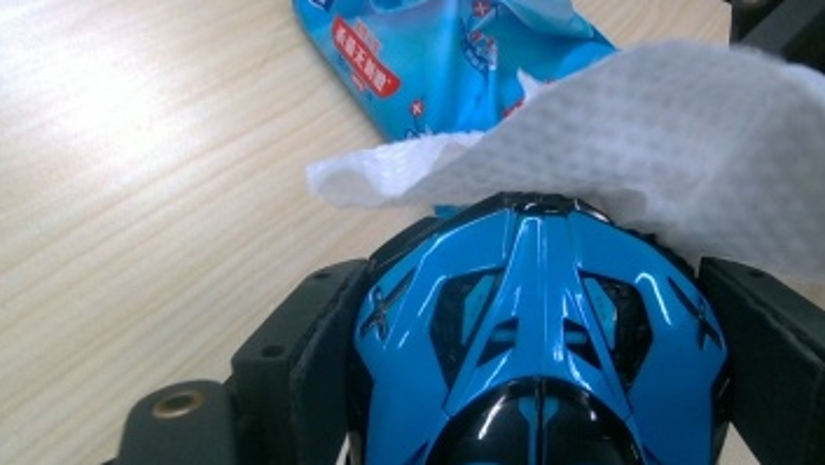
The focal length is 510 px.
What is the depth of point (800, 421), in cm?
6.7
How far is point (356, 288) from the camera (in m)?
0.087
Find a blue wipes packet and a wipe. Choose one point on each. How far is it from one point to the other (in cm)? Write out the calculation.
Blue wipes packet: at (426, 43), depth ≈ 20.9 cm
Wipe: at (716, 146), depth ≈ 7.6 cm
Difference in the image plane ≈ 9.3 cm
Depth difference = 20.9 - 7.6 = 13.3 cm
Straight-line distance = √(difference in the image plane² + depth difference²) = √(9.3² + 13.3²) = 16.2 cm
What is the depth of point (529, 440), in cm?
7.1
